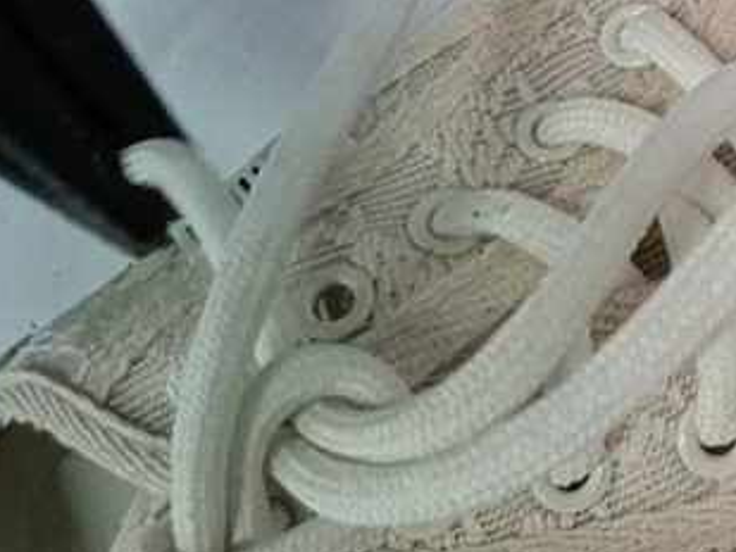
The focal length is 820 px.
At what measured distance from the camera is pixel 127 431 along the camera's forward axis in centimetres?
8.9

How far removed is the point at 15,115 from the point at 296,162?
0.04m

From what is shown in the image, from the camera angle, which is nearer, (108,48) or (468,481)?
(468,481)

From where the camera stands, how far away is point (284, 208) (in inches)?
3.35

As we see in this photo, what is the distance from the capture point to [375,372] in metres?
0.08

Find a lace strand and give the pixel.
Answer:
(267, 524)

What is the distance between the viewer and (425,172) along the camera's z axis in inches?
3.68

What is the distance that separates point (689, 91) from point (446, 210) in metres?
0.03

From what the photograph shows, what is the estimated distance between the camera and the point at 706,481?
0.08m

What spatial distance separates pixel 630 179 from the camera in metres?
0.07

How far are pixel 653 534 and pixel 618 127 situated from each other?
42 millimetres

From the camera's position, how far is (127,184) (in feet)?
0.33

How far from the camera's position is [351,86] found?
0.10m

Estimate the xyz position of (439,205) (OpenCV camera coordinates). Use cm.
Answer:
(0.8, -0.8, 9.0)

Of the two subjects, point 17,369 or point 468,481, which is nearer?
point 468,481

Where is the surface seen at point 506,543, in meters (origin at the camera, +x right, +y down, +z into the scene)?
(0.015, 0.028, 0.082)
